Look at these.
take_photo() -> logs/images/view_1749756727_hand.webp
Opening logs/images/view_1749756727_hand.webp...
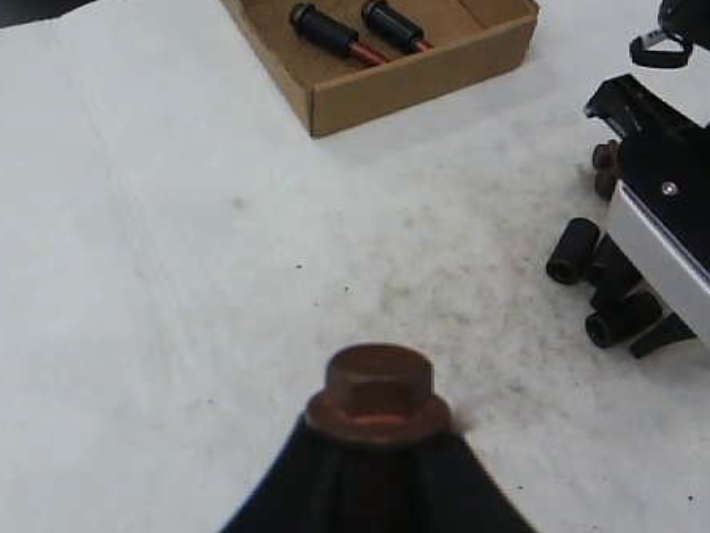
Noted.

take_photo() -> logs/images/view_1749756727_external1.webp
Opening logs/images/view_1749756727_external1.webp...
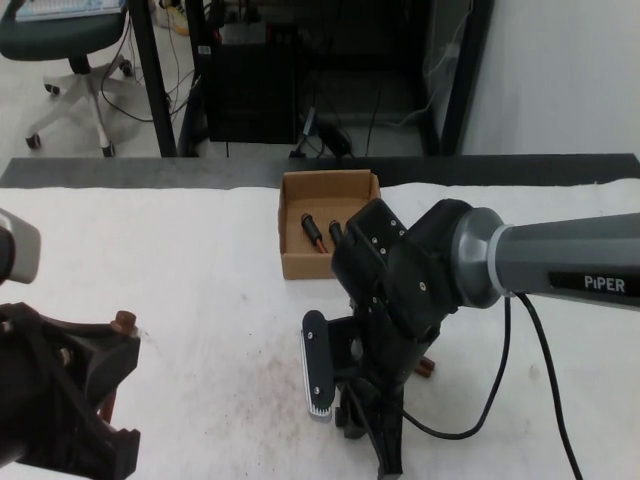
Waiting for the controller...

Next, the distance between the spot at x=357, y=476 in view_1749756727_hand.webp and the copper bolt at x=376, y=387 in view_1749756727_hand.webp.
1.2 cm
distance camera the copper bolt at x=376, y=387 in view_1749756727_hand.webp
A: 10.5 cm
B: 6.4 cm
A
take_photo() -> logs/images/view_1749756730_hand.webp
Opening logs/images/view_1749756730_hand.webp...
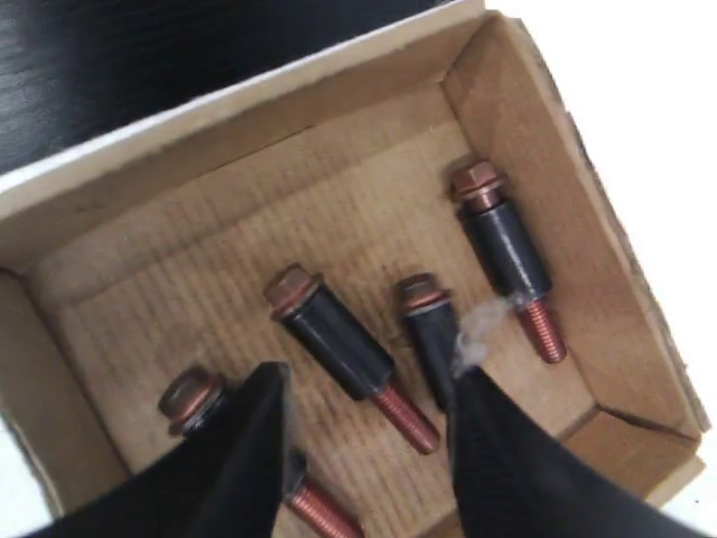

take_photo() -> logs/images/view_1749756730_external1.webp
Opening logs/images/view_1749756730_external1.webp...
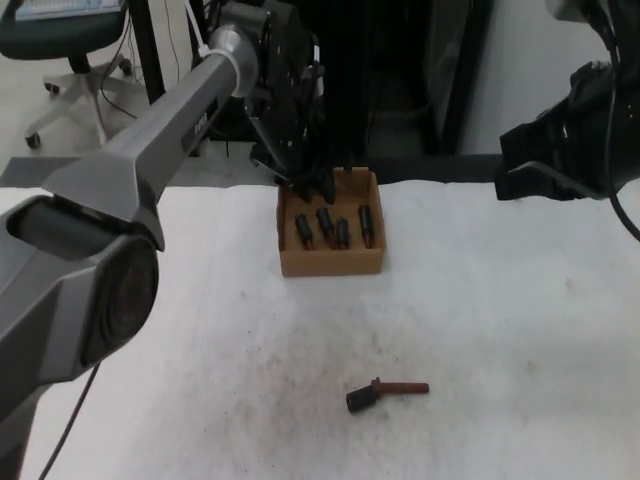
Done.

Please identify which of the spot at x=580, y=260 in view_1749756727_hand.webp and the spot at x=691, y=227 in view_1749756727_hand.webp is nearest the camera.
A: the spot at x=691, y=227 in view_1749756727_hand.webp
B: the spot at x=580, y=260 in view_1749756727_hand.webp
A
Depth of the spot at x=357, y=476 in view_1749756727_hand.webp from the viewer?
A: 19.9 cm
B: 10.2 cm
B
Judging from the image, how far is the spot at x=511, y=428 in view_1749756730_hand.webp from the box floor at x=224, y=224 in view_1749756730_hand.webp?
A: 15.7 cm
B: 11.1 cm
B
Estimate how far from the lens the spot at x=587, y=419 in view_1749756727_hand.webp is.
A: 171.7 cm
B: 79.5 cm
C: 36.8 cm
C
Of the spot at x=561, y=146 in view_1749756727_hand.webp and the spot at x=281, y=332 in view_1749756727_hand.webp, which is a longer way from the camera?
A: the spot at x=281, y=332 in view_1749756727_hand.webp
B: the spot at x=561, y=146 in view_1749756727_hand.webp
B
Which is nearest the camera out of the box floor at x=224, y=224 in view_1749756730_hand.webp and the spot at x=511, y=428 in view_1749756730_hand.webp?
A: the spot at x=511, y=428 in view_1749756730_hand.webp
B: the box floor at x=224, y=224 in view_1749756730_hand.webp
A
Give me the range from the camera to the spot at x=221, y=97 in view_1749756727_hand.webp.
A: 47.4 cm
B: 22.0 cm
A
